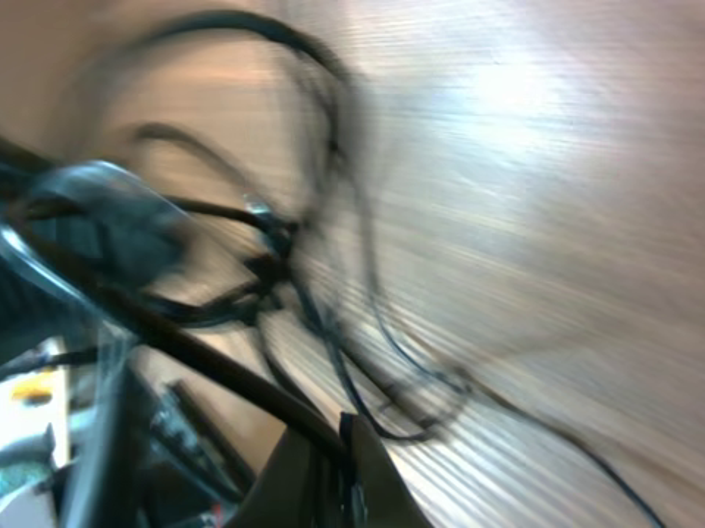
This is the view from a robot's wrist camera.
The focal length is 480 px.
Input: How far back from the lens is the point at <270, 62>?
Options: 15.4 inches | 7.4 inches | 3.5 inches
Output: 15.4 inches
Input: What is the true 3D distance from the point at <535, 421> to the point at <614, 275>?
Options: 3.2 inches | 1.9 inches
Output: 3.2 inches
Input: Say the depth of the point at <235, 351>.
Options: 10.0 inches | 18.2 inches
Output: 18.2 inches
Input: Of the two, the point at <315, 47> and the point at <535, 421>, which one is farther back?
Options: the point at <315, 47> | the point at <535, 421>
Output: the point at <315, 47>
